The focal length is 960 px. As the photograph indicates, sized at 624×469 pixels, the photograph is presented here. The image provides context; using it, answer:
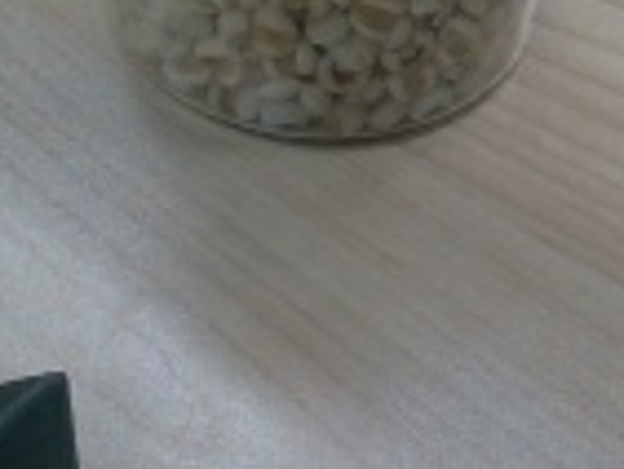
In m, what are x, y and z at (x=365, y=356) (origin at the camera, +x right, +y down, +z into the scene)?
(0.007, 0.015, 0.121)

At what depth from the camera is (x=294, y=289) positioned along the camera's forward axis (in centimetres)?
12.6

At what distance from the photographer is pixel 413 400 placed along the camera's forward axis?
0.384 ft

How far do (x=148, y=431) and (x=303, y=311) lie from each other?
0.02 meters

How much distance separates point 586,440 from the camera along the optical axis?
0.11m

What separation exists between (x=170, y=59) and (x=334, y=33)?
26 mm

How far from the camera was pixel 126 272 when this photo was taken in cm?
12.8

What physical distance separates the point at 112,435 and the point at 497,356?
0.157 feet

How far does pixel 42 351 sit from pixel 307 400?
0.03 meters

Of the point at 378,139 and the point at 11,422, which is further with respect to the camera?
the point at 378,139

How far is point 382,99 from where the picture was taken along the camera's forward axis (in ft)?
0.44

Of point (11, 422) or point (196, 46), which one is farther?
point (196, 46)

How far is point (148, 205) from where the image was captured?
0.441 feet

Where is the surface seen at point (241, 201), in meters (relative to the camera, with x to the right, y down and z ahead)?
(-0.009, -0.004, 0.135)

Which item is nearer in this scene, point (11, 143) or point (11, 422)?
point (11, 422)

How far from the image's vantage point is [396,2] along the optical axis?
0.399 feet

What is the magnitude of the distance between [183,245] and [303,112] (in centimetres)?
2.4

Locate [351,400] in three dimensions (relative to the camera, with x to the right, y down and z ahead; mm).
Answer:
(5, 20, 117)

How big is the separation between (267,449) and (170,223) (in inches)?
1.39

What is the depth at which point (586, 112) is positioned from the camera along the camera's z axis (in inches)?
5.72

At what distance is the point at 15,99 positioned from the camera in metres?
0.14
